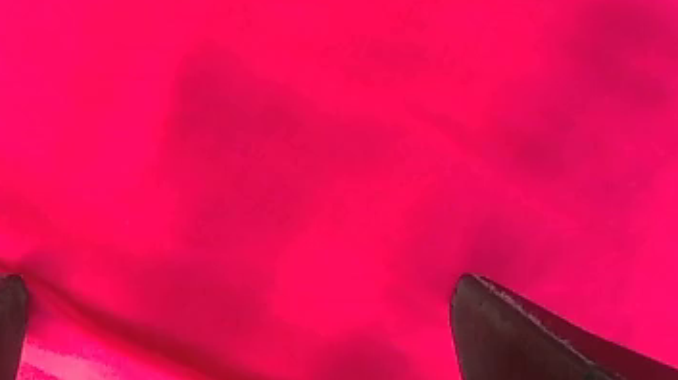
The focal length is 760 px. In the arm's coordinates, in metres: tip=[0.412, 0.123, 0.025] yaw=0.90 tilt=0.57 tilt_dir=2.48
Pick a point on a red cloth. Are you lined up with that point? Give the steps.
Red cloth: at (141, 20)
Going straight down, the gripper lands at: (235, 276)
Offset right in the image ≈ -0.017 m
Offset up in the image ≈ 0.053 m
Image right, in the arm's axes = (cos(yaw), sin(yaw)) = (cos(0.90), sin(0.90)) = (0.622, 0.783)
Image up, in the arm's axes = (-sin(yaw), cos(yaw)) = (-0.783, 0.622)
Move = offset right × image right + offset up × image up = -0.017 × (0.622, 0.783) + 0.053 × (-0.783, 0.622) = (-0.052, 0.020) m
Goal = tip + move = (0.412, 0.123) + (-0.052, 0.020) = (0.360, 0.143) m
Distance to move = √((-0.052)² + 0.020²) = 0.056 m
Lined up (within 0.02 m)? 0.056 ≥ 0.02, so no
